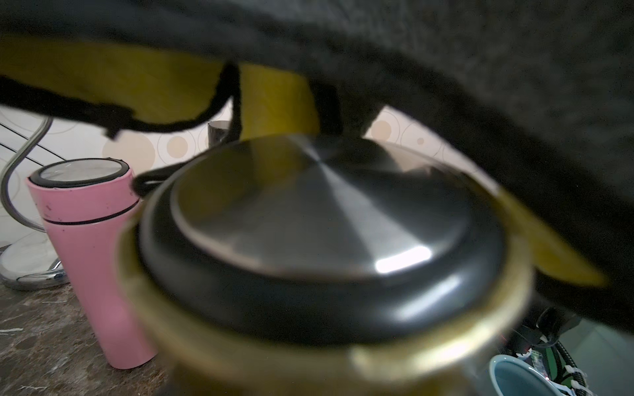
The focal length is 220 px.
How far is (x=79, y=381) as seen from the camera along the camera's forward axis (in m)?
0.242

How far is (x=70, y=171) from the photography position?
178 millimetres

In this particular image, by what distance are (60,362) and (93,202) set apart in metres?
0.228

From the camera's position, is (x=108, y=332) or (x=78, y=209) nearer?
(x=78, y=209)

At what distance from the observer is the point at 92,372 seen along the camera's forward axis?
0.250 metres

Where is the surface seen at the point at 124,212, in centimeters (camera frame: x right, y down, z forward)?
(-16.5, 1.2, 19.2)

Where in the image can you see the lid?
[322, 220]

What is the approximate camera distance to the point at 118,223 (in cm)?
18.9

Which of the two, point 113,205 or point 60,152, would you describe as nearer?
point 113,205

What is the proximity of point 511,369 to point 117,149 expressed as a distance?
796 millimetres

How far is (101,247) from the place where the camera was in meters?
0.186

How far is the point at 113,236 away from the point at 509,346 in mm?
516

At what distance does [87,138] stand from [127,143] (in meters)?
0.069

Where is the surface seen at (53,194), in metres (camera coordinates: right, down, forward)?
(-0.187, -0.002, 0.159)

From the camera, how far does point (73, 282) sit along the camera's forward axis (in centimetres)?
19.7

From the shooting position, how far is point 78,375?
24.6 cm

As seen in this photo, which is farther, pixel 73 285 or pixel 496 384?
pixel 496 384

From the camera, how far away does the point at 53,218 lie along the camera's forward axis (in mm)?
166
